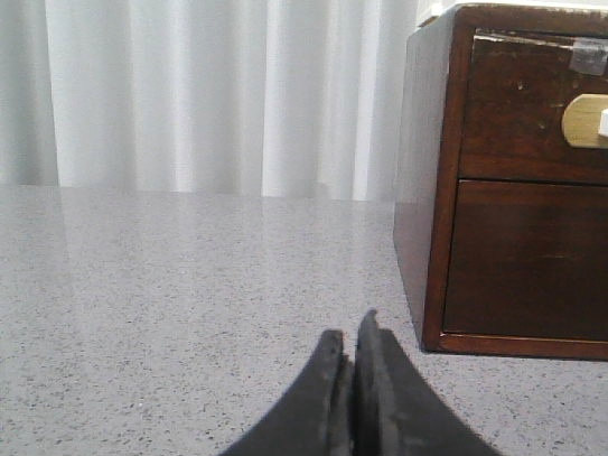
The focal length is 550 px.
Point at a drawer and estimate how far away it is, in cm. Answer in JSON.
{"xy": [555, 262], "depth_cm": 34.1}
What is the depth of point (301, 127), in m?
0.75
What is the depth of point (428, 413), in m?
0.08
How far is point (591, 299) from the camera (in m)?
0.35
